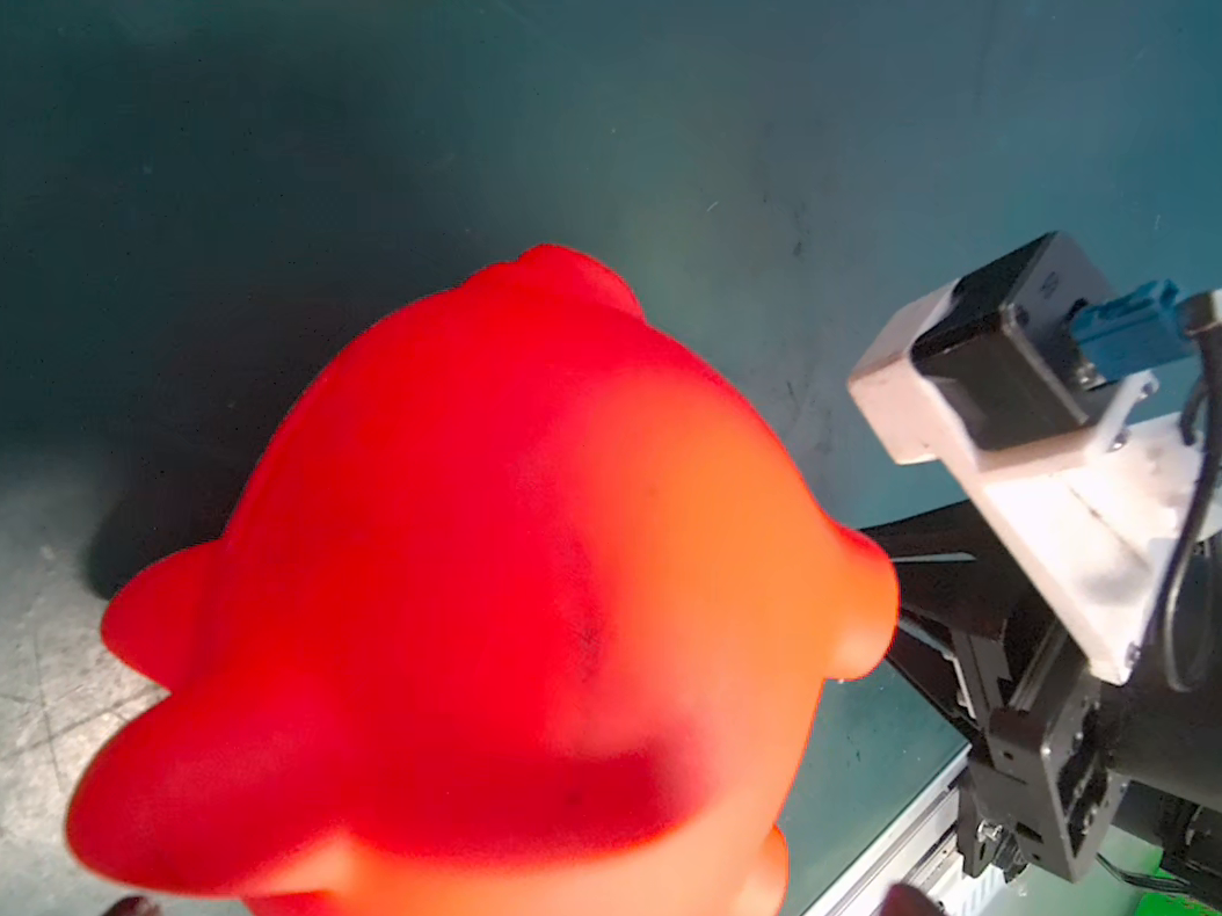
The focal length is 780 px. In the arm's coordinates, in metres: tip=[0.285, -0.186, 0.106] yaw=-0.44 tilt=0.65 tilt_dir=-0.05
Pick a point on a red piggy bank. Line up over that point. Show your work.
Red piggy bank: pixel (507, 630)
Going straight down, the gripper lands at: (515, 872)
Offset right in the picture ≈ -0.001 m
Offset up in the picture ≈ 0.030 m
Picture right, in the arm's axes = (cos(yaw), sin(yaw)) = (cos(-0.44), sin(-0.44)) = (0.905, -0.426)
Picture up, in the arm's axes = (-sin(yaw), cos(yaw)) = (0.426, 0.905)
Move = offset right × picture right + offset up × picture up = -0.001 × (0.905, -0.426) + 0.030 × (0.426, 0.905) = (0.012, 0.028) m
Goal = tip + move = (0.285, -0.186) + (0.012, 0.028) = (0.297, -0.158) m
Distance to move = √(0.012² + 0.028²) = 0.030 m
Lined up already (within 0.02 m)? 0.030 ≥ 0.02, so no
